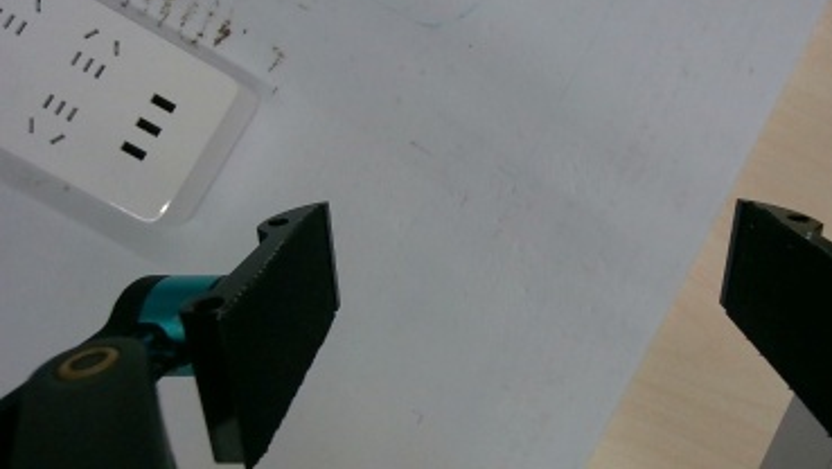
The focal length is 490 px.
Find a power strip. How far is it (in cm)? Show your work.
Position in the image: (125, 113)
Opposite edges: (38, 168), (130, 19)
Apparent size = sqrt((130 - 38)^2 + (168 - 19)^2) = 175 px
True size: about 8.7 cm
Distance from the camera = focal length * true size / apparent size = 490 * 8.7 / 175 = 24.4 cm
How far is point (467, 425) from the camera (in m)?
0.284
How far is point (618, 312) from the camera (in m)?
0.295
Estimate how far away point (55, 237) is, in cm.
26.5
